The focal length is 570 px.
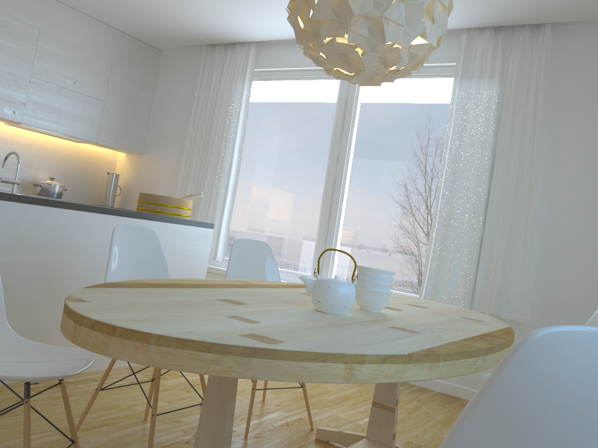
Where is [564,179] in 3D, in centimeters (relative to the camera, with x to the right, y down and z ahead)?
(182, -31, 391)

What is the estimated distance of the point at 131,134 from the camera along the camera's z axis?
593 cm

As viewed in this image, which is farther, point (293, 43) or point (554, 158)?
point (293, 43)

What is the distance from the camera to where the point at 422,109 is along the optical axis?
4592 mm

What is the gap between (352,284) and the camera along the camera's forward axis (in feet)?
6.31

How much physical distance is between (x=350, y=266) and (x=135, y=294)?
10.7 ft

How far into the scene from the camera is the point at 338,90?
4997 mm

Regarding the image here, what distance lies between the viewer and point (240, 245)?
3217 mm

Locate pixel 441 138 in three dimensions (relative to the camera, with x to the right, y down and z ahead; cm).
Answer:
(112, -67, 448)

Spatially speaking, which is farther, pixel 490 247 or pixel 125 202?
pixel 125 202

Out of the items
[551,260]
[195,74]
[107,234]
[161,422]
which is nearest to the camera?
[161,422]

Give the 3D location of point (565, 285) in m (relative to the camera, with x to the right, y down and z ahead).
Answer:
(1.78, 0.41, 3.86)

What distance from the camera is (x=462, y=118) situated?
14.1ft

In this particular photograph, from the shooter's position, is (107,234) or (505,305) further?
(505,305)

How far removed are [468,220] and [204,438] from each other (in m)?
2.98

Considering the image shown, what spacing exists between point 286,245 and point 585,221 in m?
2.43

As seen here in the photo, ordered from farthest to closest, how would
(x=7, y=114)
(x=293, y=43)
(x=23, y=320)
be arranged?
(x=293, y=43) → (x=7, y=114) → (x=23, y=320)

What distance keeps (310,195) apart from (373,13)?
10.4 feet

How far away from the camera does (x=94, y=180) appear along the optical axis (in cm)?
609

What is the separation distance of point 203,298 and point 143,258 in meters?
0.95

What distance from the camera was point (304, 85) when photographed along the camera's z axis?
5.21 meters

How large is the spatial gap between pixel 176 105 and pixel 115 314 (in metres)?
4.90

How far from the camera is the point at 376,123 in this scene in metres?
4.79
